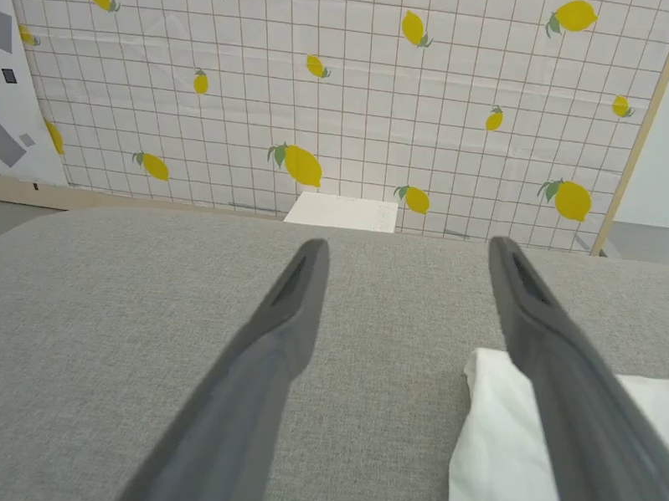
1. What depth does the camera see the lemon-printed screen at x=361, y=61 at in mm?
The lemon-printed screen at x=361, y=61 appears at a camera distance of 767 millimeters.
2. Please report the distance between the lens and the surface at x=639, y=332. [mm]
The surface at x=639, y=332 has a depth from the camera of 282 millimeters.
3. distance the lemon-printed screen at x=361, y=61 and the surface at x=60, y=499
[mm]
The distance separating the lemon-printed screen at x=361, y=61 and the surface at x=60, y=499 is roughly 761 millimeters.
4. Is it the case that the surface at x=148, y=109 is closer to the camera than the surface at x=97, y=477? (Y/N)
N.
5. Tell which is farther away: the surface at x=618, y=193 or the surface at x=60, y=499.
Ranking the surface at x=618, y=193 and the surface at x=60, y=499 by depth, the farther comes out as the surface at x=618, y=193.
